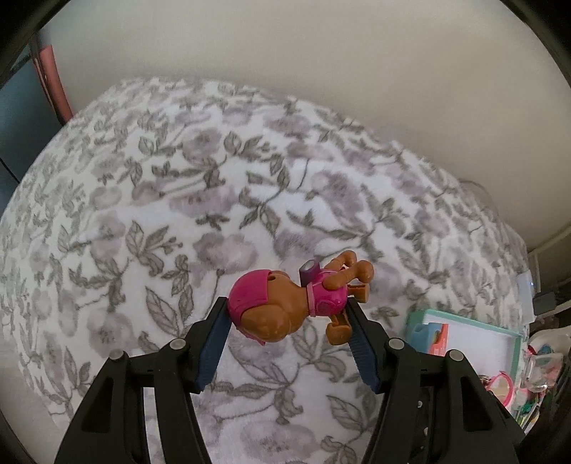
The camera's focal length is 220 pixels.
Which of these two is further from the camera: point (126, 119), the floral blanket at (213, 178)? point (126, 119)
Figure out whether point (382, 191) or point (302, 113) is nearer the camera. point (382, 191)
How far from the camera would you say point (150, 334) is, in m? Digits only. 0.18
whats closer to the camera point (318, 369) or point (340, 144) point (318, 369)
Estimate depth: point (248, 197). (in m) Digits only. 0.25
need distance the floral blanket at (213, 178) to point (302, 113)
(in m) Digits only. 0.21
